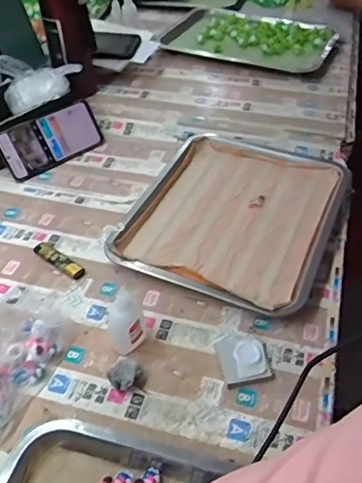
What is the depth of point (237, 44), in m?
1.008
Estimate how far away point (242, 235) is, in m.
0.666
